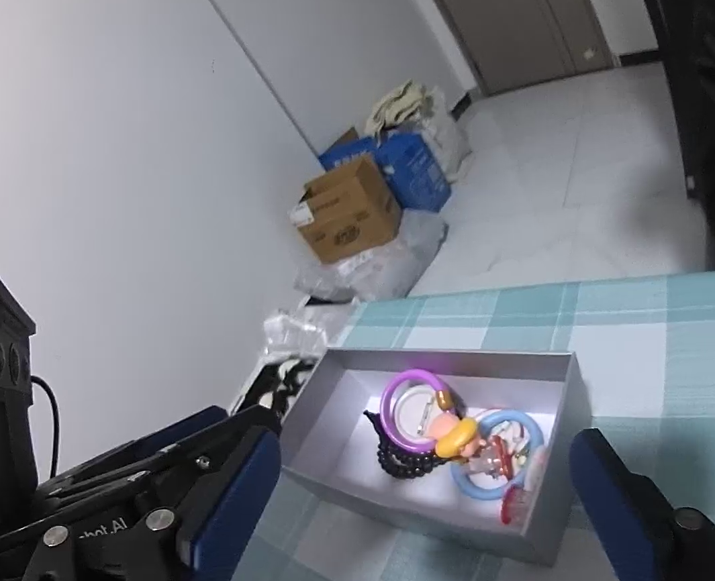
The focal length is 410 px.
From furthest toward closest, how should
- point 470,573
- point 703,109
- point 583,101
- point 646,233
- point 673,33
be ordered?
point 583,101
point 646,233
point 673,33
point 703,109
point 470,573

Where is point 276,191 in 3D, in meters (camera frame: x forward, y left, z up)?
(1.273, 0.261, 0.312)

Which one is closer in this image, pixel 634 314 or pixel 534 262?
pixel 634 314

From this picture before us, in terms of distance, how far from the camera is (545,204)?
1.135 meters

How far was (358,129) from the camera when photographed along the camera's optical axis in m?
1.571

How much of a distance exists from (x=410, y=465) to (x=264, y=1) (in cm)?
158.2

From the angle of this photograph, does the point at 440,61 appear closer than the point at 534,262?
No

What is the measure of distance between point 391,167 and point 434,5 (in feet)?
4.865

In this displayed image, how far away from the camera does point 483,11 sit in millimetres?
1902

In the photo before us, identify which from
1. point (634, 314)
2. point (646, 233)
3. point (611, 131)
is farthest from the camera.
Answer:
point (611, 131)

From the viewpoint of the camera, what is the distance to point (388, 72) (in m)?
1.739

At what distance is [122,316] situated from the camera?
0.913m

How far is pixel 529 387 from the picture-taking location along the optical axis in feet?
0.709

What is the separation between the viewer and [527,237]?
1.071 meters

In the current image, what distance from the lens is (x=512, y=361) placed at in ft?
0.679

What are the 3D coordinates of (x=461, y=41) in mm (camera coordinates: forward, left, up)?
(2098, -554, 1507)

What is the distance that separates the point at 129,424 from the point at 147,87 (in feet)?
2.890

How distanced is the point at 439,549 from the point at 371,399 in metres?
0.143

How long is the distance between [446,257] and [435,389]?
0.997 metres

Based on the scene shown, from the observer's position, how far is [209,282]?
3.608ft

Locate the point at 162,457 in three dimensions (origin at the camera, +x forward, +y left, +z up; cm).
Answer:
(12.2, 6.9, -5.5)

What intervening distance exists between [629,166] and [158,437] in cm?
134.7

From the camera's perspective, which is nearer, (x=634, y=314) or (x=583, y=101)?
(x=634, y=314)
